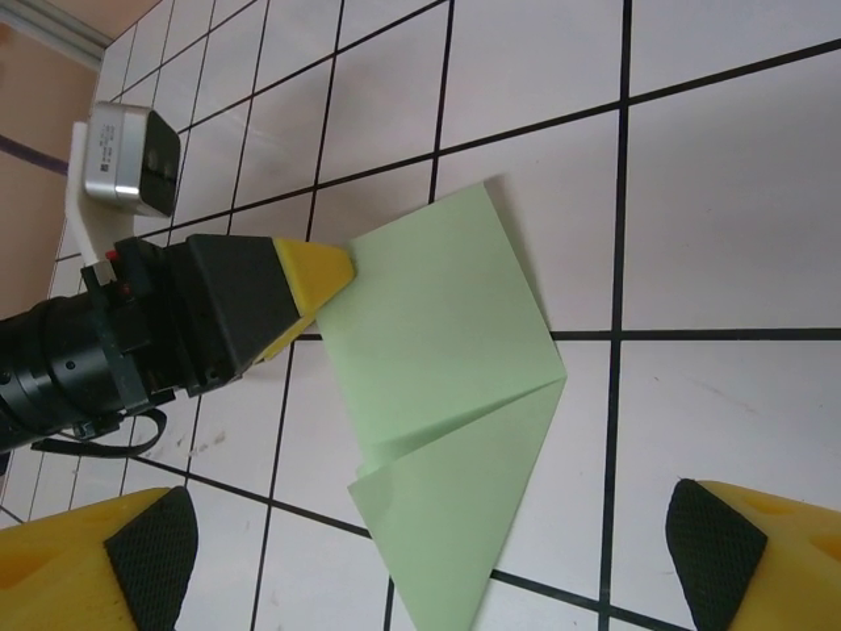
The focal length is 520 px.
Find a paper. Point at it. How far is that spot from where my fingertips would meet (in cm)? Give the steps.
Where the fingertips would meet: at (431, 512), depth ≈ 9.3 cm
Paper: at (442, 351), depth ≈ 24.7 cm
Ahead = object depth - fingertip depth = 24.7 - 9.3 = 15.4 cm
Right of the fingertips ≈ 0.8 cm
Down from the fingertips ≈ -2.0 cm
Total distance = √(ahead² + right² + down²) = √(15.4² + 0.8² + (-2.0)²) = 15.5 cm
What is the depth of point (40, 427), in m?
0.220
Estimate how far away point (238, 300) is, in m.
0.212
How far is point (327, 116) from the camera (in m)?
0.349
